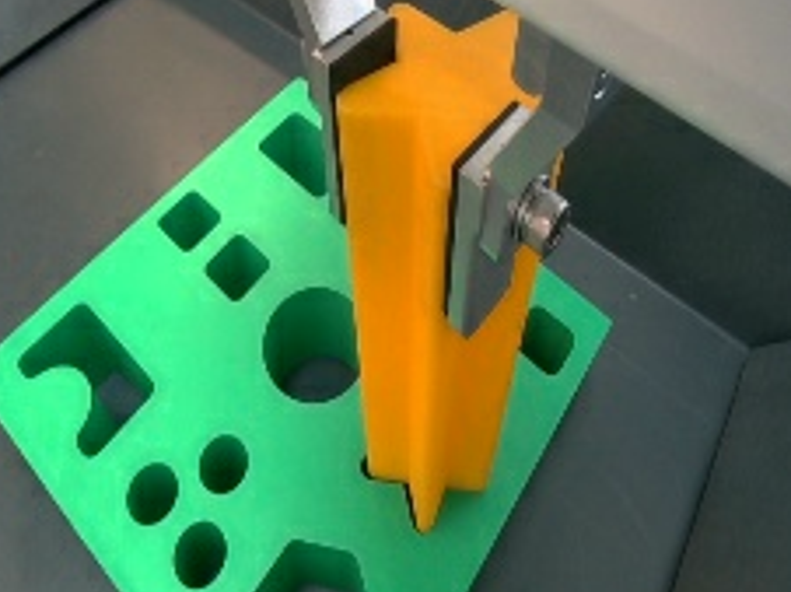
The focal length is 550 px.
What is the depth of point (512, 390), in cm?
27.3
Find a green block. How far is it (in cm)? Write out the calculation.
Location: (215, 527)
Endpoints: (136, 226), (465, 589)
Apparent size = sqrt((465 - 136)^2 + (589 - 226)^2) = 490 px
True size: about 23.0 cm
Depth = focal length * true size / apparent size = 550 * 23.0 / 490 = 25.8 cm
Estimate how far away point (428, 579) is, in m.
0.234
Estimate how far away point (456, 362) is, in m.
0.167
